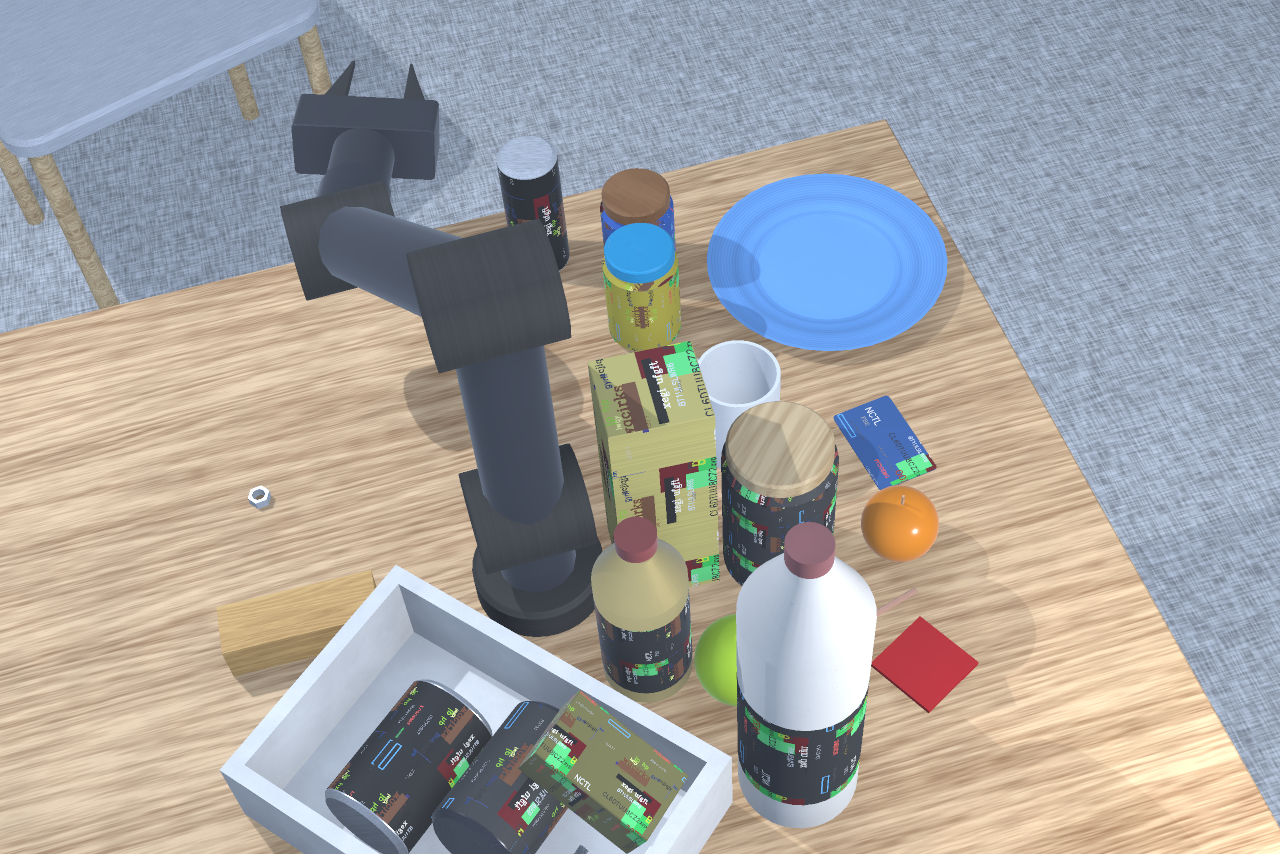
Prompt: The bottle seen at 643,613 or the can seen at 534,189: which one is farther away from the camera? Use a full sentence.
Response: Comparing the can seen at 534,189 and the bottle seen at 643,613, the more distant object is the can.

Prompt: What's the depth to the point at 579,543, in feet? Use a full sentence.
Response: The camera depth at the point at 579,543 is 4.1 ft.

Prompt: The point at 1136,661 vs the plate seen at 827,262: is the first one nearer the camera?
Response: Yes.

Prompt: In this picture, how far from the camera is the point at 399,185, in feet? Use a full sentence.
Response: The point at 399,185 is at a depth of 8.6 ft.

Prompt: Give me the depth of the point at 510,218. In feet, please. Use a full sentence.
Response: The z-distance from the camera to the point at 510,218 is 4.9 ft.

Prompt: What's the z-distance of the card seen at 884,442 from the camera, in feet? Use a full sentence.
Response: Seen from the camera, the card seen at 884,442 lies at a depth of 4.6 ft.

